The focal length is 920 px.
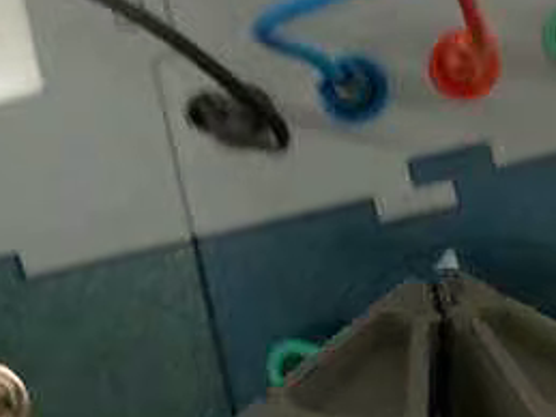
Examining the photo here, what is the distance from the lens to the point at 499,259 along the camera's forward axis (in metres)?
0.178

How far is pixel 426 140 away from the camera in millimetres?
180

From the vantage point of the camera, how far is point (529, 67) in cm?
17.5

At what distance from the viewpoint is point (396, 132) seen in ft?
0.592

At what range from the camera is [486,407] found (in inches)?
4.25

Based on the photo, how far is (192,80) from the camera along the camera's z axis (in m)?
0.188

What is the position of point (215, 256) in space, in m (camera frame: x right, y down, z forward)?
(-0.012, 0.009, 0.188)

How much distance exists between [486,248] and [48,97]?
0.311 feet

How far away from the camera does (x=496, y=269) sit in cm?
17.8

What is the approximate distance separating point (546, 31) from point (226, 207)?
7.3cm

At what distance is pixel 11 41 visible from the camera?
0.195 meters

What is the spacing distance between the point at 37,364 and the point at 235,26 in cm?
8.0

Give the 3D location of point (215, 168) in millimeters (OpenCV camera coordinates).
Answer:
(-12, -8, 188)

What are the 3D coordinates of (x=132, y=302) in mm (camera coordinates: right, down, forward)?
(-29, 19, 192)

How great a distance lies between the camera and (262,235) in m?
0.187
